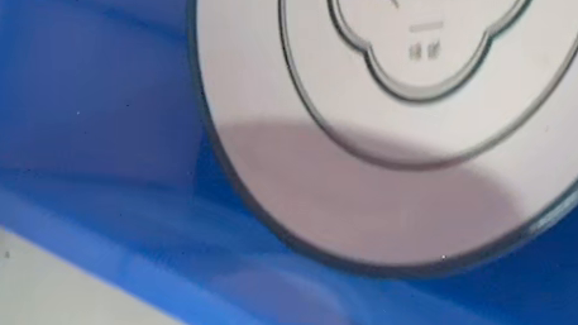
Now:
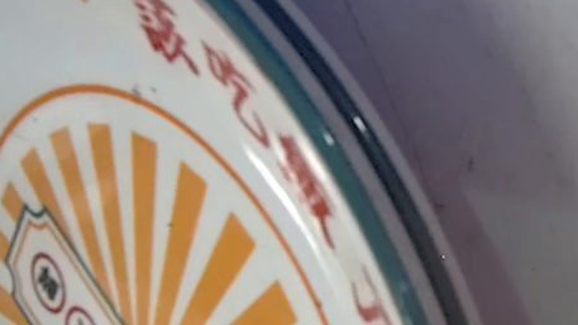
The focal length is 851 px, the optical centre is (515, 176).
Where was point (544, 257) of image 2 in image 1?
out of view
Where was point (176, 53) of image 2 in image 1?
out of view
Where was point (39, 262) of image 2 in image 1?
out of view
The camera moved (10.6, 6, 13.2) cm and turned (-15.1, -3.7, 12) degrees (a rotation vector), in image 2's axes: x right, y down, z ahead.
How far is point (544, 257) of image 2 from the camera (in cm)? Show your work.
In image 1: out of view, so can't triangulate
Depth ≈ 12.3 cm
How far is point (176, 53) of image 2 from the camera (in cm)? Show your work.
In image 1: out of view, so can't triangulate
Depth ≈ 13.3 cm
